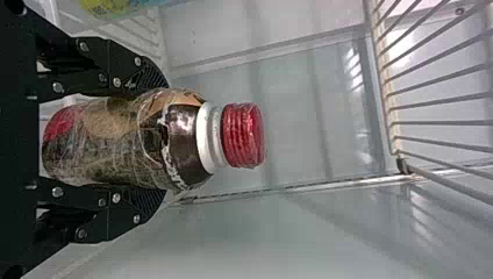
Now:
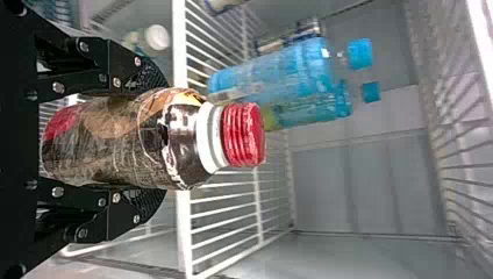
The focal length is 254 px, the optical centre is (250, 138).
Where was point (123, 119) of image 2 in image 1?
moved
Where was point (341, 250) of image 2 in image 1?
[257, 225]
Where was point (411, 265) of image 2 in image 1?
[389, 241]
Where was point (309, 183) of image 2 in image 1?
hidden
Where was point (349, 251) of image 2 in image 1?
[271, 226]
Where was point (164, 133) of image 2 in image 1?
moved
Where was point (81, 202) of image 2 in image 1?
on the gripper
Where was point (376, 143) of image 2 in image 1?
[297, 55]
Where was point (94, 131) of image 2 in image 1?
moved
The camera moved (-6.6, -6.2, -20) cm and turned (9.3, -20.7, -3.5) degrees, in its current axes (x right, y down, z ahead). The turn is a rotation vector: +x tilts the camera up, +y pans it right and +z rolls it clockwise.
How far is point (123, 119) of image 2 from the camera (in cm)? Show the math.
Match in image 1: it moved, so can't triangulate
Depth by eye ≈ 14.0 cm
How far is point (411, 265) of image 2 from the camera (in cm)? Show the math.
Match in image 1: (389, 241)
Lens distortion: small
Corrected for the turn = (389, 241) rotated by (-9.3, 20.7, 3.5) degrees = (563, 361)
Parallax in x = 563 - 411 = 152 px
Pixels from centre = 563 - 250 = 313 px
Depth = (focal length × move right - pixels from centre × move ahead) / parallax = (254 × (-6.6) - 313 × (-20)) / 152 = (-1676.4 - (-6260)) / 152 = 4583.6 / 152 = 30.2 cm
